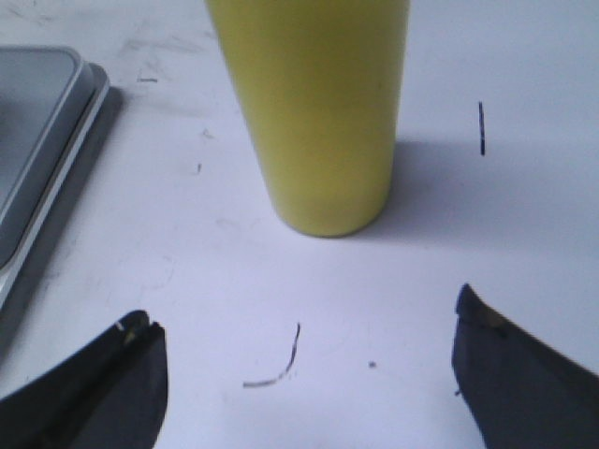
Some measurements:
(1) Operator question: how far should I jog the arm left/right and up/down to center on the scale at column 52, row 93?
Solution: 140 mm left; 43 mm up.
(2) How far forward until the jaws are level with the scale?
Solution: 167 mm.
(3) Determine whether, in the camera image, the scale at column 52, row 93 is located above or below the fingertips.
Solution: Above.
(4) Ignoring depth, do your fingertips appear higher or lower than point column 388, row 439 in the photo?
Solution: Higher.
